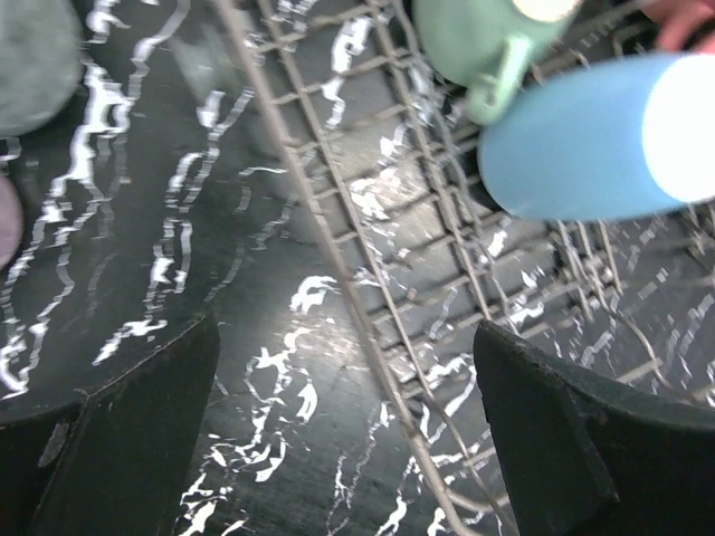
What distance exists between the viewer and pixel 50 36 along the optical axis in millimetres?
187

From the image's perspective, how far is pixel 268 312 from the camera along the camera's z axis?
278 mm

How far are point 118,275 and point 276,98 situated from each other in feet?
0.459

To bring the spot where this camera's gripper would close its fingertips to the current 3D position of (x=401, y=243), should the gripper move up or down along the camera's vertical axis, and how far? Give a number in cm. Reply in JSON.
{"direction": "up", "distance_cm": 3.6}

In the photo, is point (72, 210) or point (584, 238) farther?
point (584, 238)

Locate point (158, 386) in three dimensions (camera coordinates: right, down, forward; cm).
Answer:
(-4.5, 2.7, 10.2)

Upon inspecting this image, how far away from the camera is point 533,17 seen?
198 mm

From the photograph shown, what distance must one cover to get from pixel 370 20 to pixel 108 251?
0.205m

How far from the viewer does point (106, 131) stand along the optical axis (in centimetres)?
24.3

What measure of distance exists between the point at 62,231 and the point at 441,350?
9.74 inches

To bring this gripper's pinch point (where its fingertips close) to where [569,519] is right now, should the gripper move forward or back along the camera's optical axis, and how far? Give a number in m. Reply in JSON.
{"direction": "back", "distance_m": 0.066}

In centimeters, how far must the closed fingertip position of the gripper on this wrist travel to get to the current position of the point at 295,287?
13.3

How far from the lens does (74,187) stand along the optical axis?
0.246 meters

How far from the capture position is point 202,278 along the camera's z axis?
267 mm

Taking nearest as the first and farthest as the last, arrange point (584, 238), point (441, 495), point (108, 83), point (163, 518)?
point (163, 518) < point (441, 495) < point (108, 83) < point (584, 238)

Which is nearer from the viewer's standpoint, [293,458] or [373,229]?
[373,229]

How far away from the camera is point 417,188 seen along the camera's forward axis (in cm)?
27.7

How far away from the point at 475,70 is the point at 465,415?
228 millimetres

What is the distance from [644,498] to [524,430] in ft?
0.135

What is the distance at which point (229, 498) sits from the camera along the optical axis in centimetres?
29.8

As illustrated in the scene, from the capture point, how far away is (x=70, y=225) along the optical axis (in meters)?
0.249

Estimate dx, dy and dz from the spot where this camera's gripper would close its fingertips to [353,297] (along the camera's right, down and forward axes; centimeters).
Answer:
(0.5, -0.2, 13.4)

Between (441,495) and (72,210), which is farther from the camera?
(72,210)

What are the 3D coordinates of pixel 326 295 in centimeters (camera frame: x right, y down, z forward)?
(-1.5, 1.6, 28.2)

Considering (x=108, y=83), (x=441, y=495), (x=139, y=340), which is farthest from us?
(x=139, y=340)

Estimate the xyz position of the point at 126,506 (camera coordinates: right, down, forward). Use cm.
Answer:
(-4.6, 4.8, 8.9)

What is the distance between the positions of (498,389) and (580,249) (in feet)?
0.724
